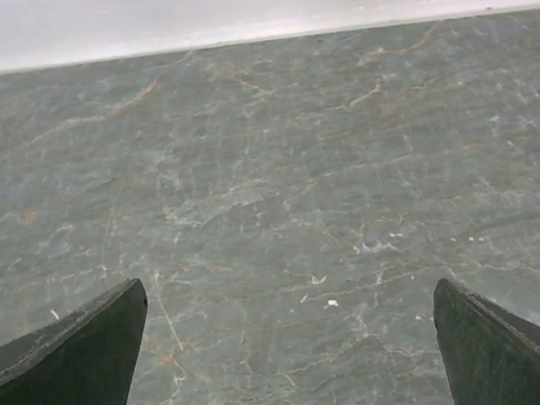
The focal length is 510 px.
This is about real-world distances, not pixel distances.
how far between the point at x=468, y=210 and the point at x=55, y=273
Reply in plain English.
About 37.7 cm, straight-line.
I want to know how far the point at x=346, y=57 is from the point at x=525, y=269. Reply in plain English.
I get 31.1 cm.
Give me the range from the camera to the point at x=163, y=30. Reply in plain English.
About 68.8 cm.
Could you estimate how far the point at x=17, y=69 is from the camera? Reply in plain English.
Looks like 76.8 cm.
Pick the nearer of the point at x=201, y=88 and the point at x=55, y=273. Reply in plain English.
The point at x=55, y=273, I think.
Could you work out the distance between the point at x=17, y=69 and the point at x=201, y=88? Reply in plain English.
About 34.0 cm, straight-line.
What's the depth of the point at x=525, y=269 in this frame? Reply in plain English.
That's 35.2 cm.
